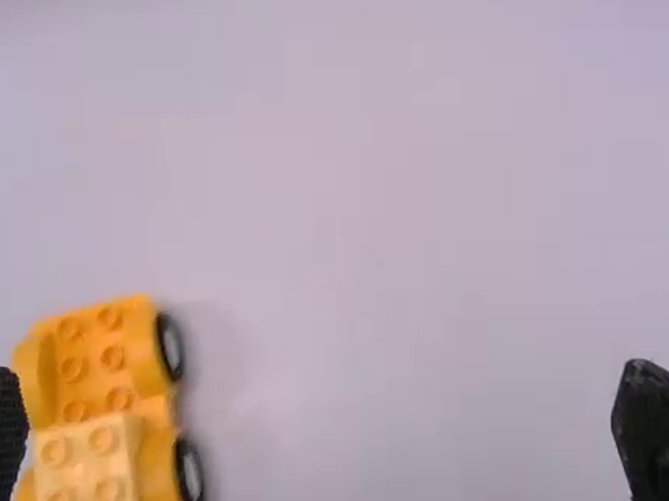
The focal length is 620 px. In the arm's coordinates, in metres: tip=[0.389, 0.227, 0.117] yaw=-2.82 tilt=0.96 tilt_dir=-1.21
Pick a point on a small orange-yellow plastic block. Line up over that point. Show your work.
Small orange-yellow plastic block: pixel (86, 470)
Going straight down, the gripper lands at: (345, 465)
Error right in the image ≈ -0.083 m
Error up in the image ≈ -0.003 m
Image right, in the arm's axes = (cos(yaw), sin(yaw)) = (cos(-2.82), sin(-2.82)) = (-0.949, -0.316)
Image up, in the arm's axes = (-sin(yaw), cos(yaw)) = (0.316, -0.949)
Move = error right × image right + error up × image up = -0.083 × (-0.949, -0.316) + (-0.003) × (0.316, -0.949) = (0.078, 0.029) m
Goal = tip + move = (0.389, 0.227) + (0.078, 0.029) = (0.467, 0.256) m
Length of the move = √(0.078² + 0.029²) = 0.083 m
Lined up already (within 0.02 m)? 0.083 ≥ 0.02, so no
